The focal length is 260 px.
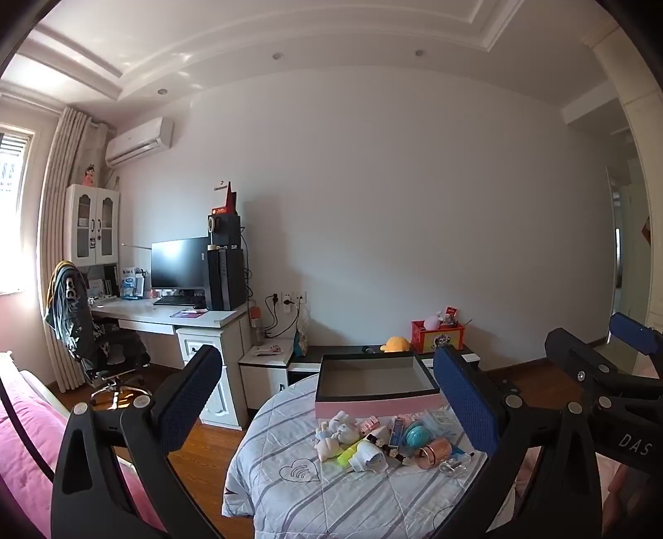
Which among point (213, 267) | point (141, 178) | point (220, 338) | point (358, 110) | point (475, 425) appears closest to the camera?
point (475, 425)

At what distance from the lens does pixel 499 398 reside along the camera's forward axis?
69 mm

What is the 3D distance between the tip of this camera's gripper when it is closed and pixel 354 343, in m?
1.684

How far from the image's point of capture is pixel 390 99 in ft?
5.277

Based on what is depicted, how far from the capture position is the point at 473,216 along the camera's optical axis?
1.626 meters

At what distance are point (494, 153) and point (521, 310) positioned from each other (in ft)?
4.297

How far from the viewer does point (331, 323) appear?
1.741m

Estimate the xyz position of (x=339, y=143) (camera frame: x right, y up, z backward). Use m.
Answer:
(0.097, 0.929, -1.664)

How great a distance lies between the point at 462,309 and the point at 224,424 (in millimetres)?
1807

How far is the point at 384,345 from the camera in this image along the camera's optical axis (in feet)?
5.089

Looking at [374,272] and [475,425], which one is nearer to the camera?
[475,425]

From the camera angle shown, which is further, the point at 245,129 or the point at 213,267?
the point at 245,129

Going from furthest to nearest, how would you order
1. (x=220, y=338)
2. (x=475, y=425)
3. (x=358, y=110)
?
(x=358, y=110) → (x=220, y=338) → (x=475, y=425)

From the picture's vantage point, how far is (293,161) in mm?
1694

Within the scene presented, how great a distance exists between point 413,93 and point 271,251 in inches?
66.40

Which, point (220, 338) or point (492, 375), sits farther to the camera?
point (492, 375)

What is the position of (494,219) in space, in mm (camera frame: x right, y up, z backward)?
(1289, 404, -1614)

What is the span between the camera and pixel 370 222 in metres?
1.683

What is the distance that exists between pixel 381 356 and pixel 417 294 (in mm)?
1078

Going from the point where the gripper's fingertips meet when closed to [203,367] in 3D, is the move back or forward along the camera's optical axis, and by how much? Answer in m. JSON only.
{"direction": "back", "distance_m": 0.036}

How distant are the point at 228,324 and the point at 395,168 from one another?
1493 millimetres

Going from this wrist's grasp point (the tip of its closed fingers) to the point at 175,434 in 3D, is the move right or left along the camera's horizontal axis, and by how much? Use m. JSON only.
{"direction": "left", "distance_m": 0.054}

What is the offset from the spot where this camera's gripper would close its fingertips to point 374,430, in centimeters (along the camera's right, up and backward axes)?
(9.3, -26.2, -27.7)

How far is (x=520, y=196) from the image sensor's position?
1579 millimetres

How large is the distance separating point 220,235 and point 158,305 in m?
0.768

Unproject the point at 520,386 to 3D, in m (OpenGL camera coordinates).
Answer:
(1.540, -0.898, -1.428)

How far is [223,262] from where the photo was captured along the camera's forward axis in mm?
1414
